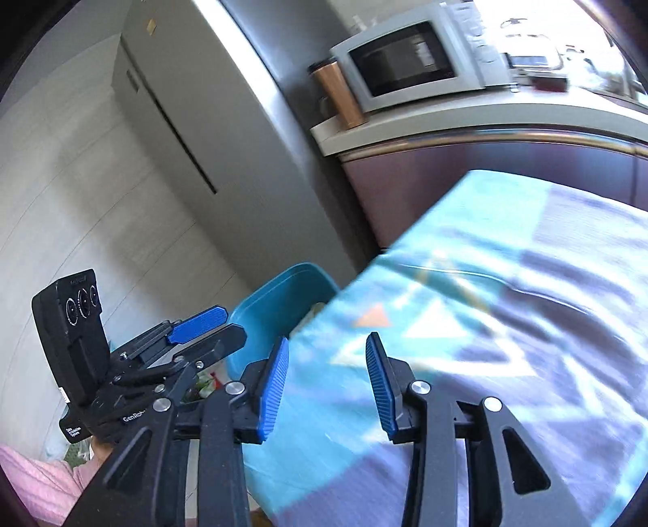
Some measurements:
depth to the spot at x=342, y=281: 85.6cm
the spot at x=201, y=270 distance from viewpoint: 129.3cm
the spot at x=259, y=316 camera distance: 46.0cm
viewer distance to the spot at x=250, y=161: 62.8cm
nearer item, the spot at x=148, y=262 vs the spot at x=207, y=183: the spot at x=207, y=183
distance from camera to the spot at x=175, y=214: 113.4cm
